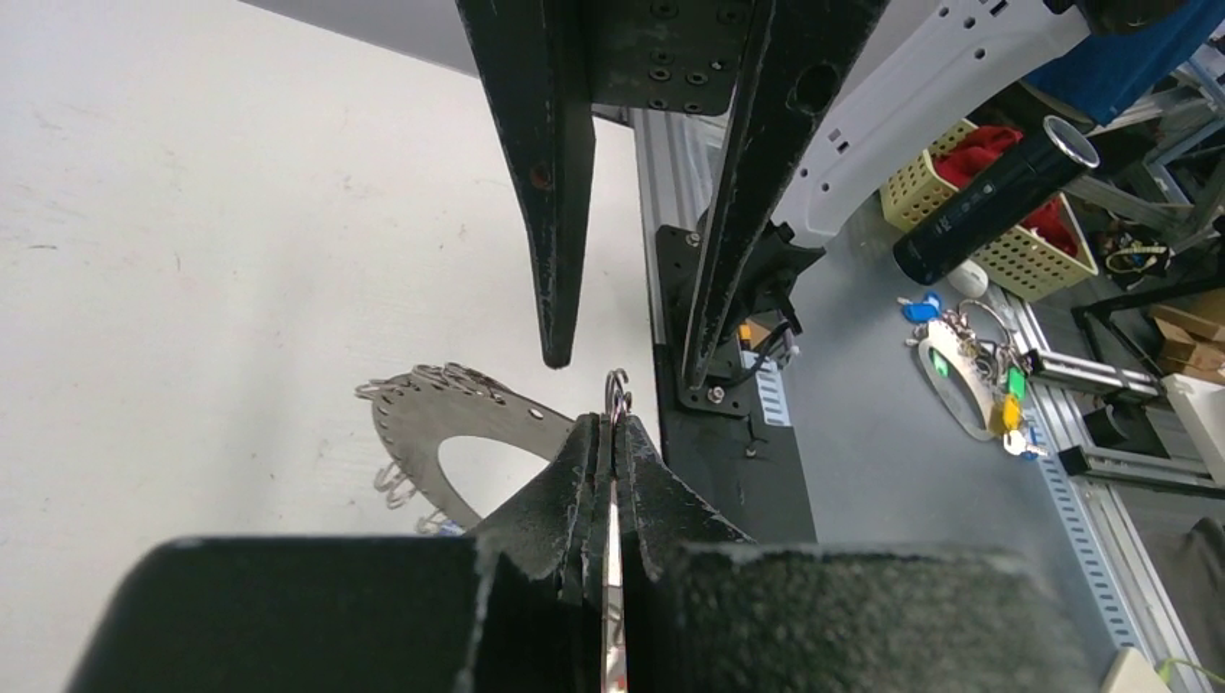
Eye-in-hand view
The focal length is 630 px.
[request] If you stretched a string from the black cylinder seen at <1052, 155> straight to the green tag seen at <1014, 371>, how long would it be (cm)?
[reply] 25.0 cm
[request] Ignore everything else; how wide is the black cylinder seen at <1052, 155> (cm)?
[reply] 6.5 cm
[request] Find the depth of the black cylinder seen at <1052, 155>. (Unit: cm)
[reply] 61.0 cm
